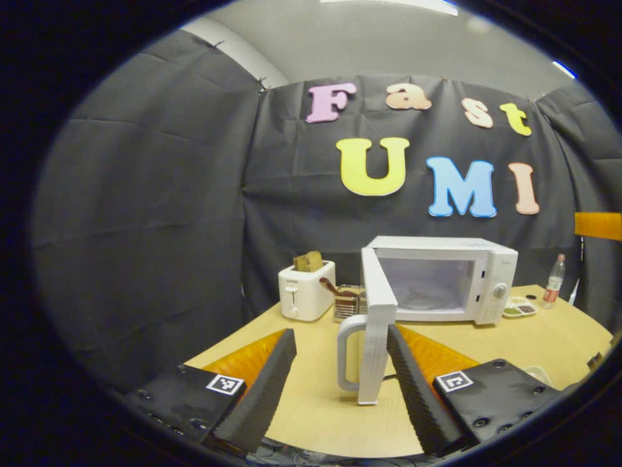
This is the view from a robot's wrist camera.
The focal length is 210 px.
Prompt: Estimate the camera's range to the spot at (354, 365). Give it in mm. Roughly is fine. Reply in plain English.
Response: That's 363 millimetres.

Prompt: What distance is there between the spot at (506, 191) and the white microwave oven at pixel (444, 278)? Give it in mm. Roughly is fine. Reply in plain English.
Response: Estimated: 669 millimetres.

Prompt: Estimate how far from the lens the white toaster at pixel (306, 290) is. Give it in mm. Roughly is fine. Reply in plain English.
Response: Looks like 572 millimetres.

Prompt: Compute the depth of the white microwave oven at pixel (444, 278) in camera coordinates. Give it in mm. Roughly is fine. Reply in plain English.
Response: I'd say 586 millimetres.

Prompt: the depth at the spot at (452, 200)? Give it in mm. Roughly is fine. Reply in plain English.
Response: Roughly 779 millimetres from the viewpoint.

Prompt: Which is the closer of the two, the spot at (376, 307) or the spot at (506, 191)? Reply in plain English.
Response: It's the spot at (376, 307).

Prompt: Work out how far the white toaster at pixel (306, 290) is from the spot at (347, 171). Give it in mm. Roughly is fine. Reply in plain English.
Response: My estimate is 639 millimetres.

